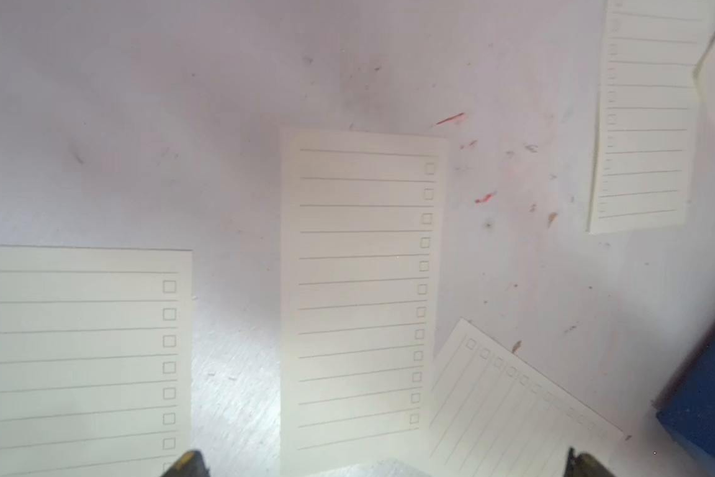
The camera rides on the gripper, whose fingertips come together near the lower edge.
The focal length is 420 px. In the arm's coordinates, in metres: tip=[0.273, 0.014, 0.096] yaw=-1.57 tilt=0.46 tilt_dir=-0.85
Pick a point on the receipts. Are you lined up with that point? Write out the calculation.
Receipts: pixel (358, 300)
Spot straight below the gripper: (310, 334)
Offset right in the picture ~ 0.021 m
Offset up in the picture ~ 0.012 m
Picture right, in the arm's axes = (cos(yaw), sin(yaw)) = (cos(-1.57), sin(-1.57)) = (0.001, -1.000)
Picture up, in the arm's axes = (-sin(yaw), cos(yaw)) = (1.000, 0.001)
Move = offset right * picture right + offset up * picture up = 0.021 * (0.001, -1.000) + 0.012 * (1.000, 0.001) = (0.012, -0.021) m
Goal = tip + move = (0.273, 0.014) + (0.012, -0.021) = (0.285, -0.007) m
Length of the move = sqrt(0.012**2 + (-0.021)**2) = 0.024 m
Lined up (within 0.02 m)? 0.024 >= 0.02, so no
